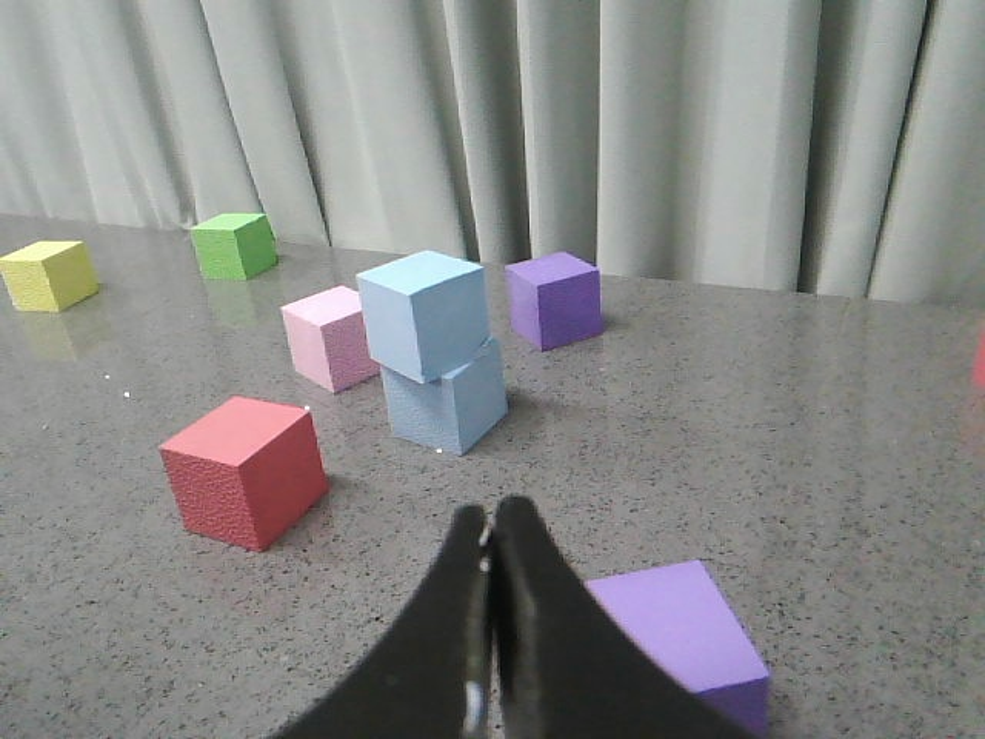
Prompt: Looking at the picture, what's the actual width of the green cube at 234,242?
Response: About 3.4 in across.

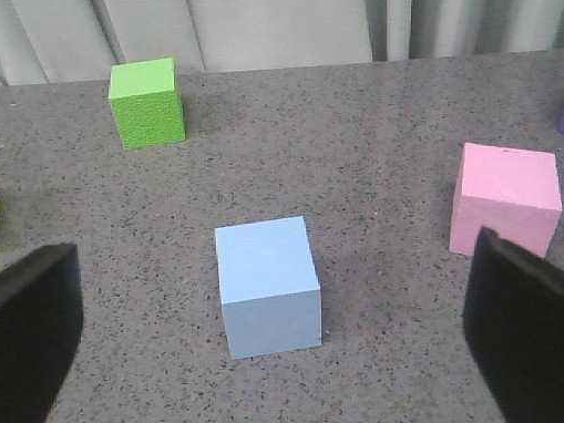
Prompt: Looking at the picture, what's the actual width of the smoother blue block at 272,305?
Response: About 2.2 in across.

